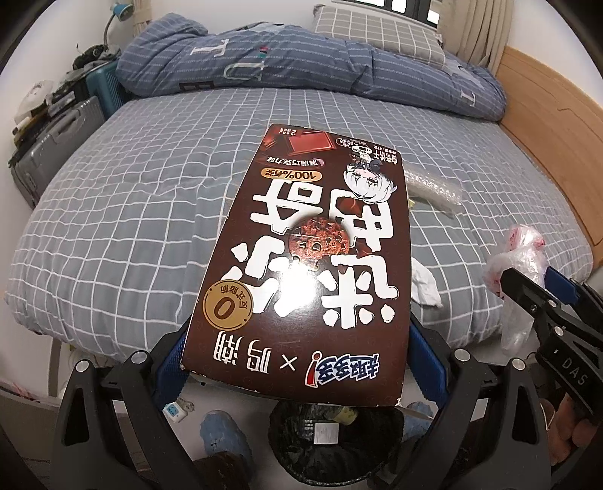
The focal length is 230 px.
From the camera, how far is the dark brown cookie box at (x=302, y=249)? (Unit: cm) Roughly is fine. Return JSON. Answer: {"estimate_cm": 10}
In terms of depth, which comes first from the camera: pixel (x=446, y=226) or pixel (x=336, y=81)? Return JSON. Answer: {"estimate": "pixel (x=446, y=226)"}
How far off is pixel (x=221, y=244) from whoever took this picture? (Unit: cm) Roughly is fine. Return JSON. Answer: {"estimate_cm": 10}
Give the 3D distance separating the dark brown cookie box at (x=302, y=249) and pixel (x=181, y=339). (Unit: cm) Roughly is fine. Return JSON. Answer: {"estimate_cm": 6}
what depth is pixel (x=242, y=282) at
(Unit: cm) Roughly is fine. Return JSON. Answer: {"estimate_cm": 9}
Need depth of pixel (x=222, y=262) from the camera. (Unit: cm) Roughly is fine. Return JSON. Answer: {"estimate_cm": 9}
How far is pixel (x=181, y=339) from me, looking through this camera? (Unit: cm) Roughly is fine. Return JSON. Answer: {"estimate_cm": 8}
